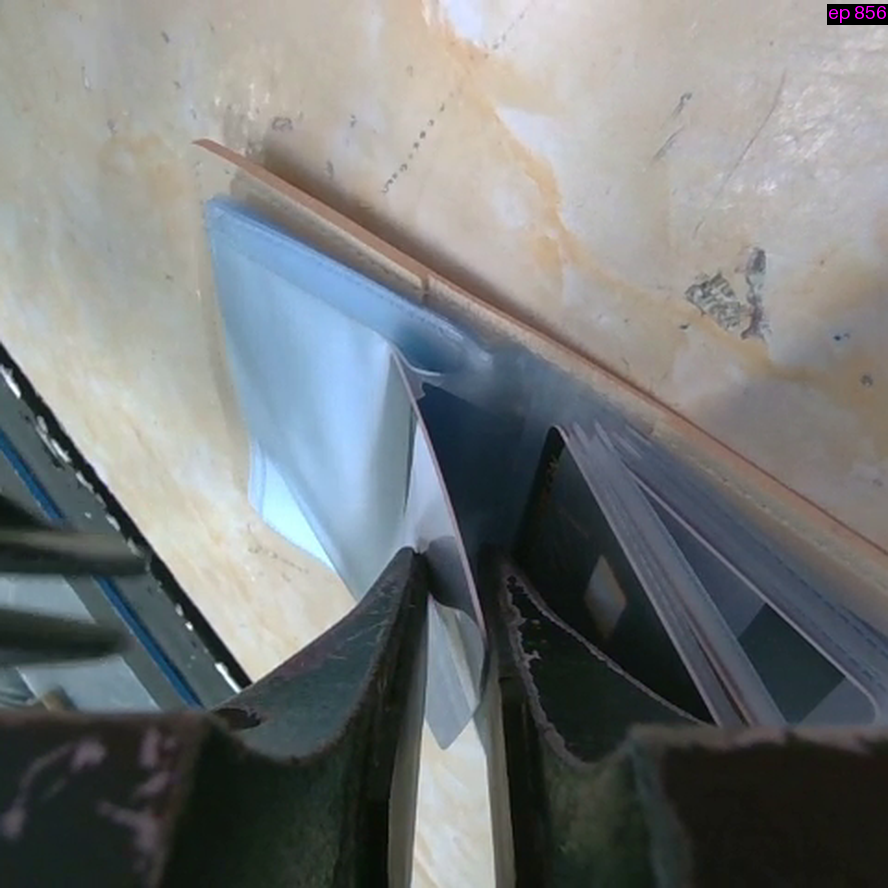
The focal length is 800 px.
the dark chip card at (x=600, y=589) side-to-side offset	22 mm to the right
